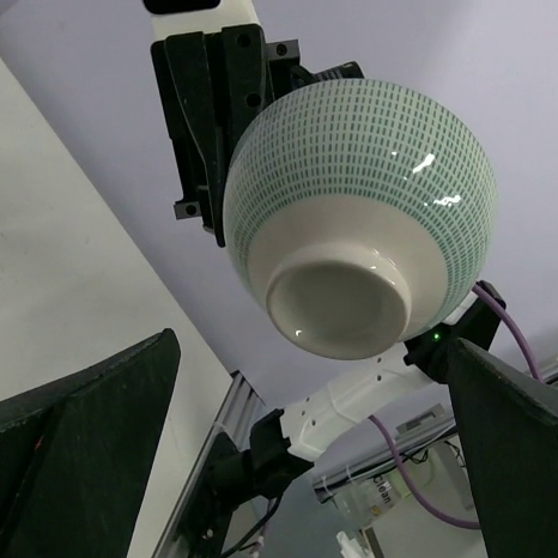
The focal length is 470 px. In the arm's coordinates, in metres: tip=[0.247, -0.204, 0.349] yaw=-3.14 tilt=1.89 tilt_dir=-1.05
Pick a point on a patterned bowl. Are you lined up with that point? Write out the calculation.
Patterned bowl: pixel (359, 208)
Where the gripper would land if lowered vertically: (311, 346)
Gap right in the picture ≈ -0.027 m, after correcting for the viewing angle (in raw pixels, the point is right of the landing spot)
Gap up in the picture ≈ 0.010 m
Picture right, in the arm's axes = (cos(yaw), sin(yaw)) = (cos(-3.14), sin(-3.14)) = (-1.000, -0.002)
Picture up, in the arm's axes = (-sin(yaw), cos(yaw)) = (0.002, -1.000)
Move = gap right × picture right + gap up × picture up = -0.027 × (-1.000, -0.002) + 0.010 × (0.002, -1.000) = (0.027, -0.010) m
New position = tip + move = (0.247, -0.204) + (0.027, -0.010) = (0.274, -0.214) m
Distance to move = √(0.027² + (-0.010)²) = 0.029 m
Lined up (within 0.02 m)? 0.029 ≥ 0.02, so no
